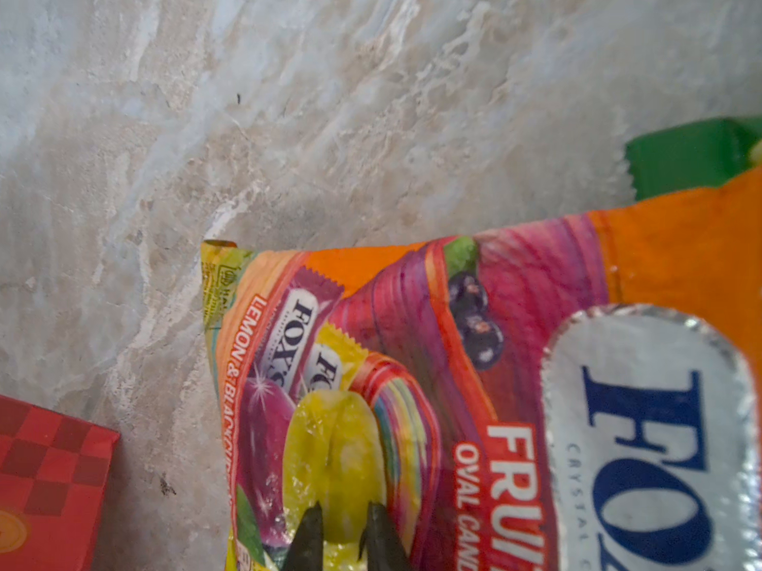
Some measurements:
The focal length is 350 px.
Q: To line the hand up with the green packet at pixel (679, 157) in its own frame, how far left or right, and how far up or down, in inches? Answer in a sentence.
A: Aligning the claw with the green packet at pixel (679, 157) in the gripper's own frame takes 2.8 inches right and 3.3 inches up.
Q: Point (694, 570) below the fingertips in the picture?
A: Yes.
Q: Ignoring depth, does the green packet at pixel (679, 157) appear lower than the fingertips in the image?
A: No.
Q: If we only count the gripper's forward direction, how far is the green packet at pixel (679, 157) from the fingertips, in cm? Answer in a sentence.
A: The forward offset of the green packet at pixel (679, 157) from the gripper's fingertips along the tool axis is 1.8 centimeters.
